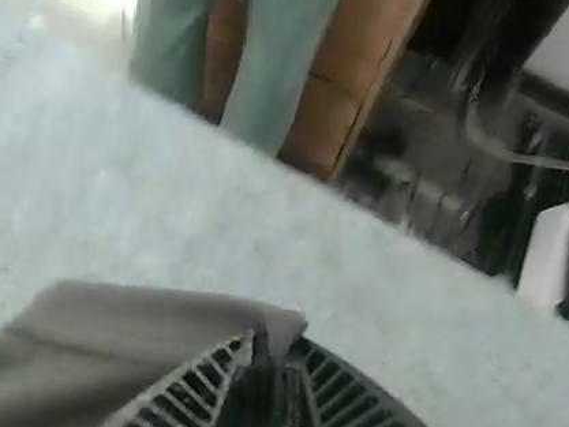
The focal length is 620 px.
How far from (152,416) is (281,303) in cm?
28.2

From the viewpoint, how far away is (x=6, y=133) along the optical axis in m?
0.40

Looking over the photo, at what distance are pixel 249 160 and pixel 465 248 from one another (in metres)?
1.01

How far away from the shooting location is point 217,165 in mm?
425

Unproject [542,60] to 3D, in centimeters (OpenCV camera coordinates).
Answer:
(67.3, -39.8, 162.0)

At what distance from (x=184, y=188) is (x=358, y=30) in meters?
0.83

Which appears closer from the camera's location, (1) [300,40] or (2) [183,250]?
(2) [183,250]

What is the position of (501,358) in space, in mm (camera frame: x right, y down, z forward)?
(139, 93, 390)

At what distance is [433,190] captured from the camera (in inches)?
55.74

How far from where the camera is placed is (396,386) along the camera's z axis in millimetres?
366

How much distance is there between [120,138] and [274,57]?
0.65m

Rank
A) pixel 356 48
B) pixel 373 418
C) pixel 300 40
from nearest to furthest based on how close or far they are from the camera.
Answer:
pixel 373 418, pixel 300 40, pixel 356 48

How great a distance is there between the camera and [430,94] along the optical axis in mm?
1571

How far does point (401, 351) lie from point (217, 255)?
12.9 cm

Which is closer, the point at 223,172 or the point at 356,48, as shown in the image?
the point at 223,172

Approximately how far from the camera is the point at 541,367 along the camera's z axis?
39.2cm

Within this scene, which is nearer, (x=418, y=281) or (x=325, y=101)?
(x=418, y=281)

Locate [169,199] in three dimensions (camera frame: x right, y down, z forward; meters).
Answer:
(-0.074, -0.009, 0.403)

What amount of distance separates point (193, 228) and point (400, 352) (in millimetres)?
152

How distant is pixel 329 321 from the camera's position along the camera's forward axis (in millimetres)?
380

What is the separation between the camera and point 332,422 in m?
0.10

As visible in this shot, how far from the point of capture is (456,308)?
15.85 inches

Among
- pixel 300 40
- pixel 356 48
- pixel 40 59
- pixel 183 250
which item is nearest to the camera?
pixel 183 250
